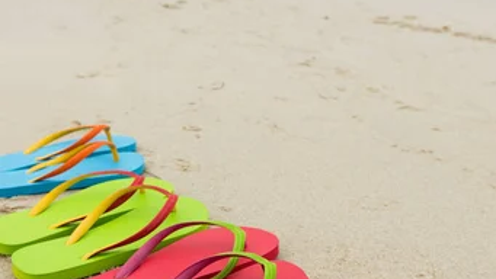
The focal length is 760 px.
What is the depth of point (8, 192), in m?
0.881
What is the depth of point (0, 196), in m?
0.882
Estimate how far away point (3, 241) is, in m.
0.748
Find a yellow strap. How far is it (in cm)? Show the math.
Pixel: (57, 193)
Edge pixels: (29, 212), (120, 175)
Span in pixels = sqrt((120 - 29)^2 + (212 - 175)^2) = 98 px
True span ≈ 10.6 cm
Distance from the camera = focal length * true span / span in pixels = 760 * 10.6 / 98 = 82.2 cm
